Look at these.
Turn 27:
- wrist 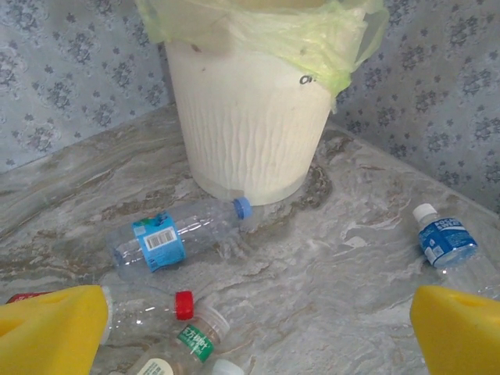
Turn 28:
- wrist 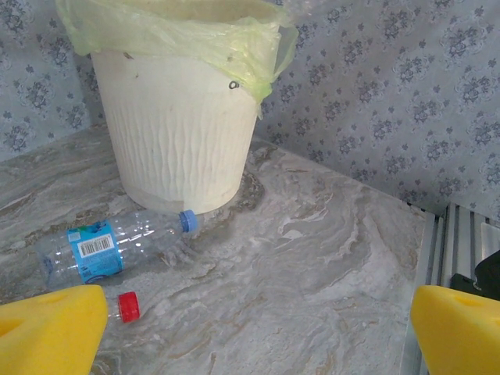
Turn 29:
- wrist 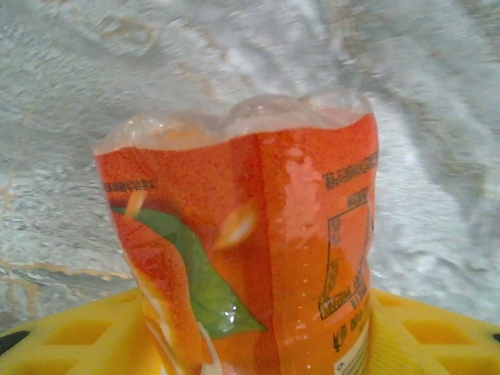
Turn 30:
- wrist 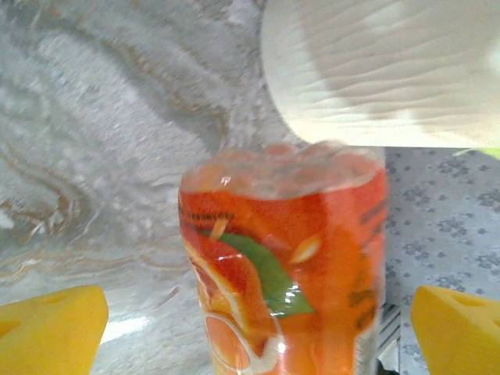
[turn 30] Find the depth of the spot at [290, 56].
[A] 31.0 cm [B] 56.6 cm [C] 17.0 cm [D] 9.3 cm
A
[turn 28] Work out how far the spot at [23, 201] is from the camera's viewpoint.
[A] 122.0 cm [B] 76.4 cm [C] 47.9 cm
C
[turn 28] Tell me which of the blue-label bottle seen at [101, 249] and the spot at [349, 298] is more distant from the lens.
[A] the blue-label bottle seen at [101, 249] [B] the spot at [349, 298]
B
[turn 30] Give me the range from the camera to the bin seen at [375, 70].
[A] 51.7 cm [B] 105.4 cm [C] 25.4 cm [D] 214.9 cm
C
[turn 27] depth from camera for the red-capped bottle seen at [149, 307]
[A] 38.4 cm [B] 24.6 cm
A
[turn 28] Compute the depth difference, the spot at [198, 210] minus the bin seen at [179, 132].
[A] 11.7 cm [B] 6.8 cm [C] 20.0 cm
A
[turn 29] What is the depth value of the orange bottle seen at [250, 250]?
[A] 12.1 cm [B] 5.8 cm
B
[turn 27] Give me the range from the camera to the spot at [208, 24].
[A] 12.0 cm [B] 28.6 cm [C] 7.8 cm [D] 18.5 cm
B
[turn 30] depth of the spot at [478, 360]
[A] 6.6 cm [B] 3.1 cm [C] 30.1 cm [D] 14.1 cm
A
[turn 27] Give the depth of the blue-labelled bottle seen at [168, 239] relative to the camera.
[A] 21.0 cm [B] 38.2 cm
B
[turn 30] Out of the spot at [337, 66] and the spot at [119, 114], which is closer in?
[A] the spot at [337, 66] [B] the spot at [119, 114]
B
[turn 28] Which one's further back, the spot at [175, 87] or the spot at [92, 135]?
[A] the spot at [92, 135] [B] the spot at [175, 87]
A
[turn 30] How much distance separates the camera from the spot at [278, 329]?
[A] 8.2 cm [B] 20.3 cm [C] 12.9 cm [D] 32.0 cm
A
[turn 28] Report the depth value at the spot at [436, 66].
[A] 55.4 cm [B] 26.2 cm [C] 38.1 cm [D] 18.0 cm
A
